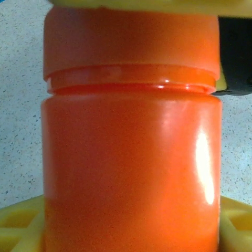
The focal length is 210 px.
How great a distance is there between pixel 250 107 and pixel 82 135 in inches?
14.73

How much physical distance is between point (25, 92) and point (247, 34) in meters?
0.311

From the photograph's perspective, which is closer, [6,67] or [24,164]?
[24,164]

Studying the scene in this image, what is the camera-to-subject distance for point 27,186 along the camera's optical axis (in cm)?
25.5

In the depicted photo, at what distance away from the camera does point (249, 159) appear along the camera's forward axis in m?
0.296

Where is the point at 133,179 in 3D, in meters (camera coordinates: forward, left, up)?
(0.047, -0.002, -0.012)

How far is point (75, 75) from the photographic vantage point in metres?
0.050

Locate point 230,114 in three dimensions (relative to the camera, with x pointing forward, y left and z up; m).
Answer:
(0.334, -0.174, 0.019)

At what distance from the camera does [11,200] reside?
0.246 meters

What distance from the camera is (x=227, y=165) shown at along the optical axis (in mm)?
289

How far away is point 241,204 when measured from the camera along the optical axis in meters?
0.067

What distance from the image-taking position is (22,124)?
0.969 ft

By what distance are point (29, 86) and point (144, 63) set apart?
328 mm

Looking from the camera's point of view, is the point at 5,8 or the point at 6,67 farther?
the point at 5,8

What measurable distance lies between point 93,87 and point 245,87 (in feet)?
0.314

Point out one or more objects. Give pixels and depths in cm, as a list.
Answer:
- orange bottle [129, 158]: 4.7 cm

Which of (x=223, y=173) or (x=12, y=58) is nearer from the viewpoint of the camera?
(x=223, y=173)

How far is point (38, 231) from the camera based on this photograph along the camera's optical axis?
56 millimetres
